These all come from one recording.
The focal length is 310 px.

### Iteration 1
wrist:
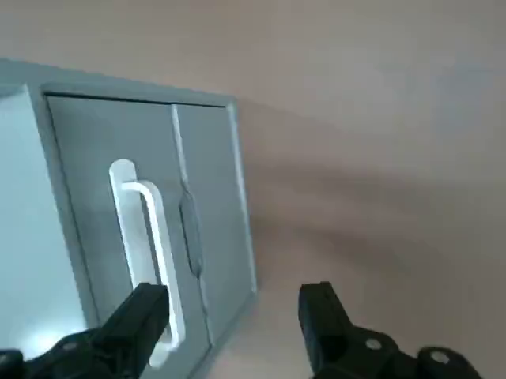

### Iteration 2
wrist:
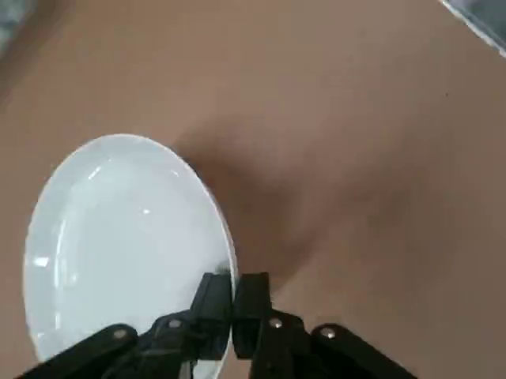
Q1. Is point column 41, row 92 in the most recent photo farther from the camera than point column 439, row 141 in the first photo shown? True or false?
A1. False.

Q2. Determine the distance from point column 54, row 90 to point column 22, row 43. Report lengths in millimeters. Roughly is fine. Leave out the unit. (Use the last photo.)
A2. 63

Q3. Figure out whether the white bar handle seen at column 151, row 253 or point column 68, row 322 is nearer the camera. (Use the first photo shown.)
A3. point column 68, row 322

